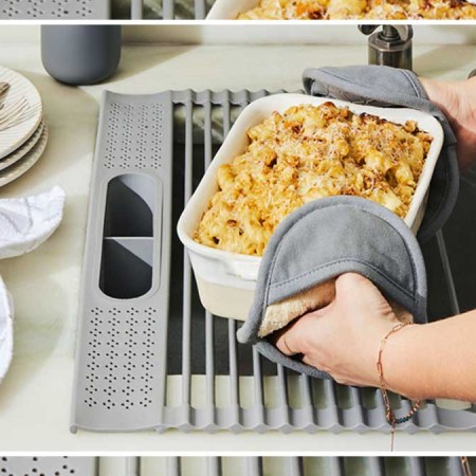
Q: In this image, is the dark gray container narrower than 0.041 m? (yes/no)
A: No
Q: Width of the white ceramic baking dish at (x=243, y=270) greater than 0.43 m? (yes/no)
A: No
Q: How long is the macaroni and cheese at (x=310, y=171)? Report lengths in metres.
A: Approximately 0.26 m
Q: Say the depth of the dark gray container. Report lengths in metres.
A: Approximately 2.01 m
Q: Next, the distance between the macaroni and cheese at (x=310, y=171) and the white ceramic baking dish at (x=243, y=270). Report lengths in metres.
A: Approximately 0.14 m
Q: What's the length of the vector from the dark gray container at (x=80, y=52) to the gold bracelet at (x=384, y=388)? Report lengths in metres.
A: Approximately 0.64 m
